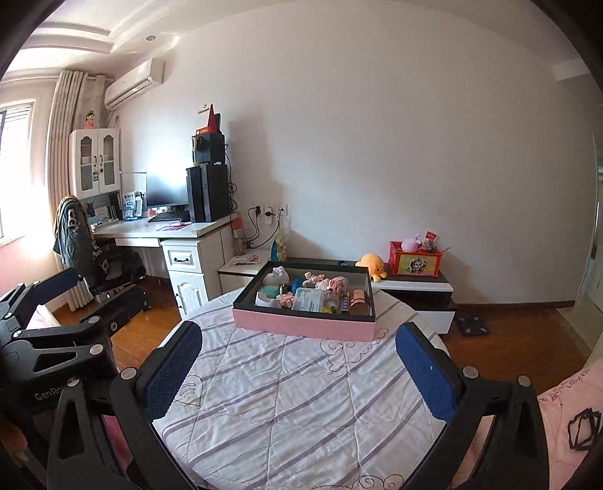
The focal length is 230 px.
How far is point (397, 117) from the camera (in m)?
1.254
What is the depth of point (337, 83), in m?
1.252
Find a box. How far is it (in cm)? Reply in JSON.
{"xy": [262, 319], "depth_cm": 44.8}
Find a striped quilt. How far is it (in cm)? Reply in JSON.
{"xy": [267, 411], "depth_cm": 27.7}
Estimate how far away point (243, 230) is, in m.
1.664
